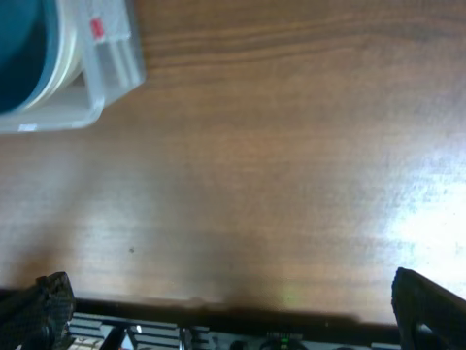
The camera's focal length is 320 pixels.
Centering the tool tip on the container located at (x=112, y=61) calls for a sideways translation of 82 millimeters to the left.
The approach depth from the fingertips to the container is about 168 millimeters.
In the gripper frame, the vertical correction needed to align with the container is 51 millimeters up.
